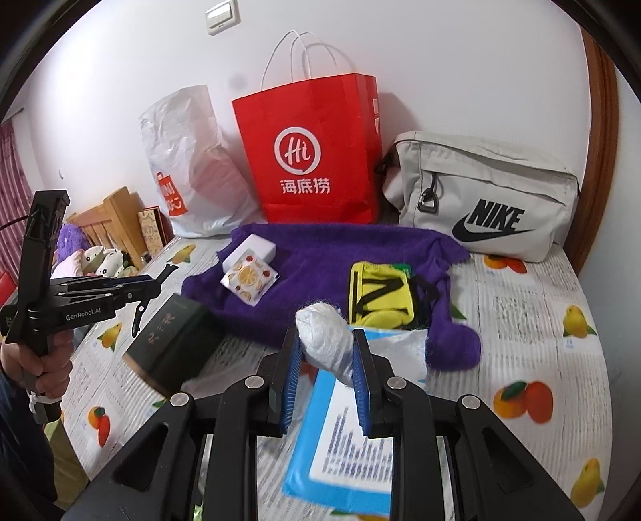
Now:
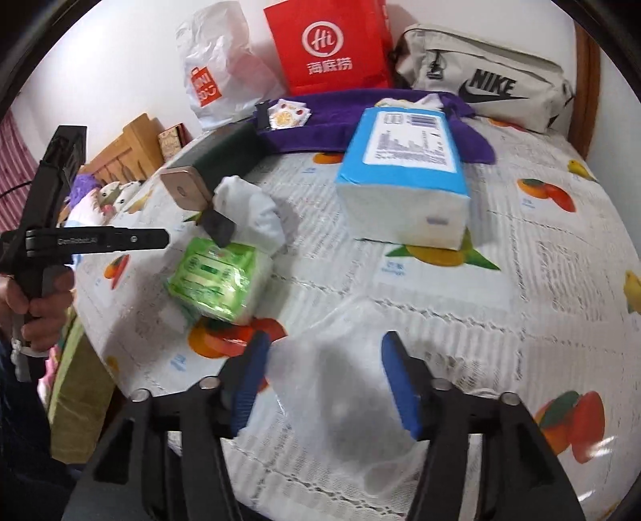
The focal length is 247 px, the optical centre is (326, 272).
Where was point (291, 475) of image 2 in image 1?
out of view
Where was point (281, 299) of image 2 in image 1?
out of view
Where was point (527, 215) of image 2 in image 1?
hidden
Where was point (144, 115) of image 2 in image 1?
[124, 188]
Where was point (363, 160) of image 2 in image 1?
[309, 470]
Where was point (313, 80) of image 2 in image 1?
[288, 201]
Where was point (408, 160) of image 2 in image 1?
[354, 475]
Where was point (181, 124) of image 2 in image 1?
[159, 208]
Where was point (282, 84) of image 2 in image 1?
[254, 197]
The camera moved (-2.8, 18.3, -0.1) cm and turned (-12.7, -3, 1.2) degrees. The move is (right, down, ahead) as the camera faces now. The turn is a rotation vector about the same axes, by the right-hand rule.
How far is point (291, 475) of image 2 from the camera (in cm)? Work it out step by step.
In image 1: out of view, so can't triangulate
Estimated depth ≈ 10.1 cm
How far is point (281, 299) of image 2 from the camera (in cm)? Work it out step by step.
In image 1: out of view, so can't triangulate
Estimated depth ≈ 17.3 cm
